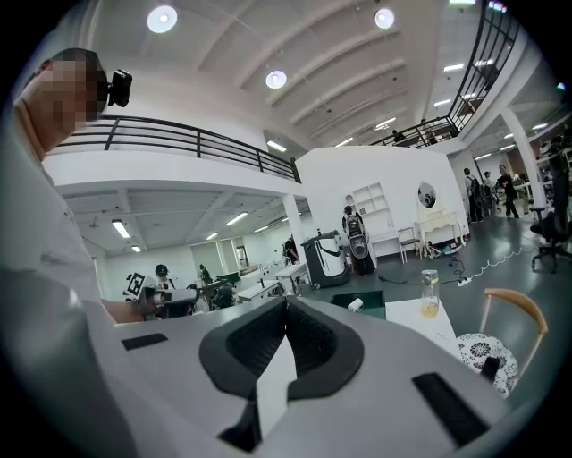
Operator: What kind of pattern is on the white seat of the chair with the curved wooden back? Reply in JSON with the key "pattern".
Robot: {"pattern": "lacy, doily-like"}
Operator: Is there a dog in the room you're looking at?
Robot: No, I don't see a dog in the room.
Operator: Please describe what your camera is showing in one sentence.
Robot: Past black gripper jaws, a wide fisheye view shows a bright, white, two-level workshop-like space with black railings, various equipment and furniture, several people in the background, and a person in a light top close by on the left.
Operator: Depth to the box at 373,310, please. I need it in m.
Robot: Approximately 0.41 m.
